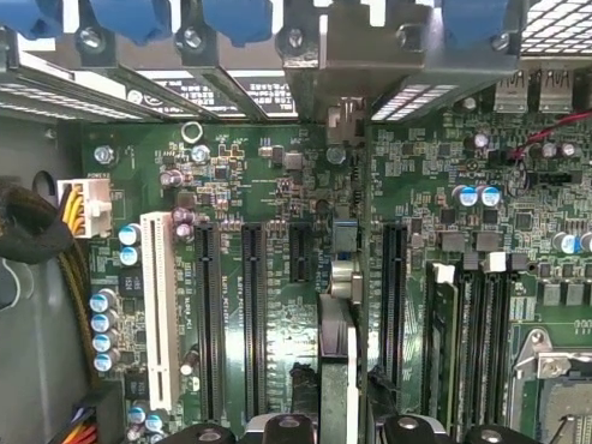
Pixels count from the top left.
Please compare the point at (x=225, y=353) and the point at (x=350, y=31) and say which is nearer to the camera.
the point at (x=350, y=31)

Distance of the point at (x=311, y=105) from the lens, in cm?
~16 centimetres

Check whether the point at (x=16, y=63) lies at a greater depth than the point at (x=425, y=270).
no

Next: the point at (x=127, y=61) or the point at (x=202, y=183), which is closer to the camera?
the point at (x=127, y=61)

